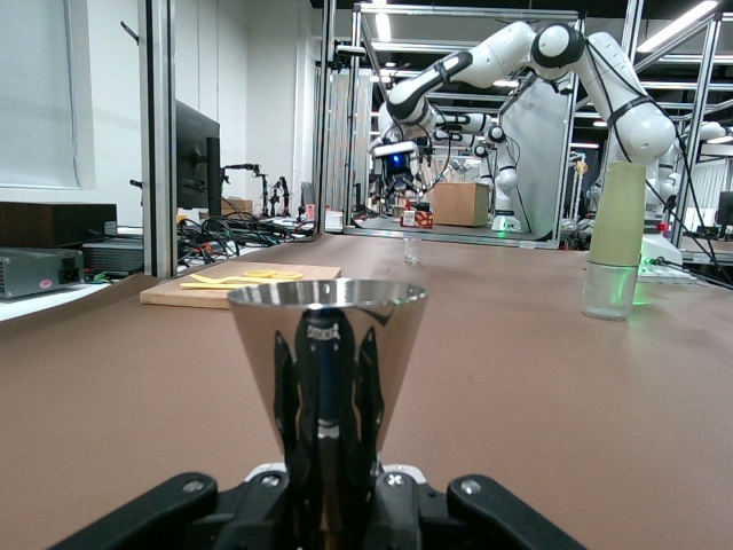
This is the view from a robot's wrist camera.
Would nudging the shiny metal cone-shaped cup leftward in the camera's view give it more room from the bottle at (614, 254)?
yes
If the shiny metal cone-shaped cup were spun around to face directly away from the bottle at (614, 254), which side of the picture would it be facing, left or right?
left
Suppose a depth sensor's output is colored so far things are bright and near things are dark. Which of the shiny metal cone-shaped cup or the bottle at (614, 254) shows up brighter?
the bottle
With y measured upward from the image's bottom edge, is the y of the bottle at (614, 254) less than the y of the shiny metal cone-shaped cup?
no
